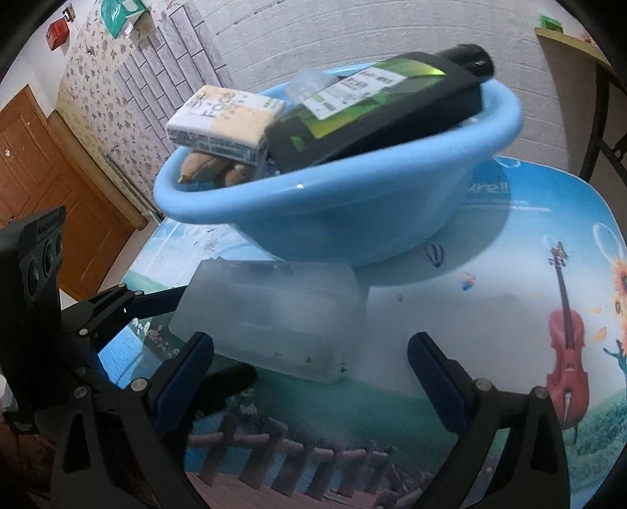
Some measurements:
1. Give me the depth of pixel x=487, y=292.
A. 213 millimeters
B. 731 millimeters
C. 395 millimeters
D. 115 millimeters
D.
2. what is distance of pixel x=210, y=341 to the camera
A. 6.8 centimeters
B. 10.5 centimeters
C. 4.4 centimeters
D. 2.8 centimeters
B.
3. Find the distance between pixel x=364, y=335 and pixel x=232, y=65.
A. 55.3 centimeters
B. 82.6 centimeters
B.
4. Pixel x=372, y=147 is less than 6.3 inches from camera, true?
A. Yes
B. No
A.
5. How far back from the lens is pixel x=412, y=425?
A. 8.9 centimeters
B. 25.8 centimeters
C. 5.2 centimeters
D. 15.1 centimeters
A.
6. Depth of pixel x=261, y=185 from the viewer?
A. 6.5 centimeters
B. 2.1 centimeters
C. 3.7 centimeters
A.
